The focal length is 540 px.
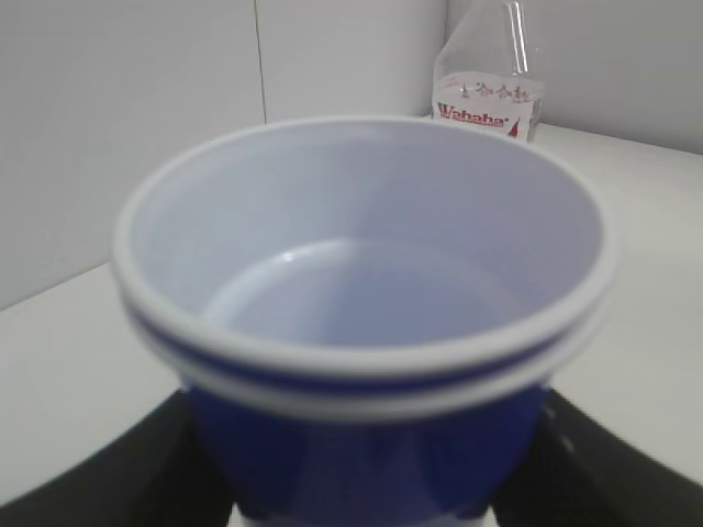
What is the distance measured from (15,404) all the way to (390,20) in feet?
1.77

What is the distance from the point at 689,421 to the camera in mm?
313

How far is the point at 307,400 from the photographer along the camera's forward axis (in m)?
0.06

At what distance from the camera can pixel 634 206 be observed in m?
0.55

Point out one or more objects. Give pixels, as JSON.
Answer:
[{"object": "blue paper cup", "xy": [361, 328]}]

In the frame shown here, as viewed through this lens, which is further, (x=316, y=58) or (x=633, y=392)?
(x=316, y=58)

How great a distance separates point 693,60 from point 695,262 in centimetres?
30.6

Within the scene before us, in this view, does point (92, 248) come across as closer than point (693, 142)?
Yes

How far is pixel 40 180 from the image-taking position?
1.211ft

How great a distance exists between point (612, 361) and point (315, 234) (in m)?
0.30

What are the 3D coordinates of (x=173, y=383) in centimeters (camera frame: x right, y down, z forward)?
(-10.7, 8.3, 32.5)

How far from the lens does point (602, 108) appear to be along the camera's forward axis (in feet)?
2.33

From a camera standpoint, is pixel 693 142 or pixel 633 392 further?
pixel 693 142

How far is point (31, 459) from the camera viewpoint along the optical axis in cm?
27.9

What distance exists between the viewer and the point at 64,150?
0.38 m

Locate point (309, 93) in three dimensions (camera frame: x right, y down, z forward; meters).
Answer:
(-0.044, -0.157, 0.561)

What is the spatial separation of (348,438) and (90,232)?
1.315 feet

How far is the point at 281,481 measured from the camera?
0.234 ft
